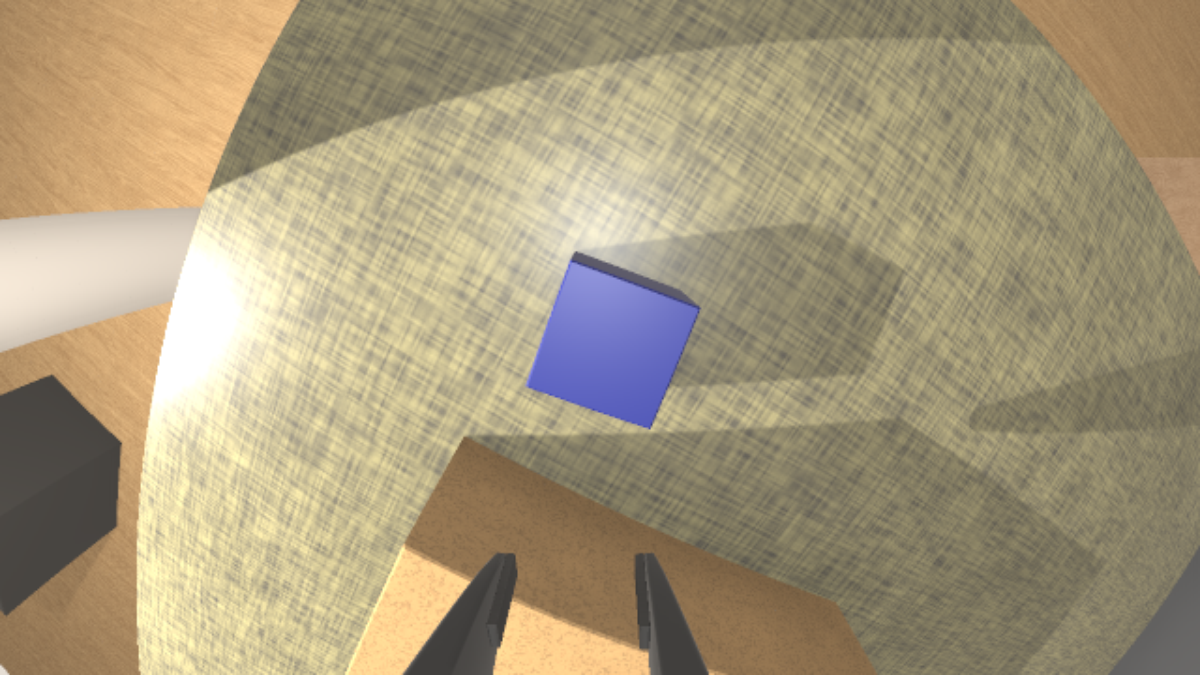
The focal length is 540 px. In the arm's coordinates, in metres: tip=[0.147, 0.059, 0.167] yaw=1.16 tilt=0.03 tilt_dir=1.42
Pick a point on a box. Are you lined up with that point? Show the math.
Box: pixel (585, 585)
Spot straight below the gripper: (581, 441)
Offset right in the image ≈ 0.001 m
Offset up in the image ≈ -0.025 m
Image right, in the arm's axes = (cos(yaw), sin(yaw)) = (cos(1.16), sin(1.16)) = (0.399, 0.917)
Image up, in the arm's axes = (-sin(yaw), cos(yaw)) = (-0.917, 0.399)
Move = offset right × image right + offset up × image up = 0.001 × (0.399, 0.917) + (-0.025) × (-0.917, 0.399) = (0.023, -0.009) m
Target = tip + move = (0.147, 0.059) + (0.023, -0.009) = (0.170, 0.050) m
Distance to move = √(0.023² + (-0.009)²) = 0.025 m
Lined up (within 0.02 m)? 0.025 ≥ 0.02, so no
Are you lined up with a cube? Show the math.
Cube: pixel (612, 340)
Spot straight below the gripper: (581, 441)
Offset right in the image ≈ 0.011 m
Offset up in the image ≈ 0.047 m
Image right, in the arm's axes = (cos(yaw), sin(yaw)) = (cos(1.16), sin(1.16)) = (0.399, 0.917)
Image up, in the arm's axes = (-sin(yaw), cos(yaw)) = (-0.917, 0.399)
Move = offset right × image right + offset up × image up = 0.011 × (0.399, 0.917) + 0.047 × (-0.917, 0.399) = (-0.039, 0.029) m
Target = tip + move = (0.147, 0.059) + (-0.039, 0.029) = (0.108, 0.088) m
Distance to move = √((-0.039)² + 0.029²) = 0.049 m
Lined up (within 0.02 m)? 0.049 ≥ 0.02, so no
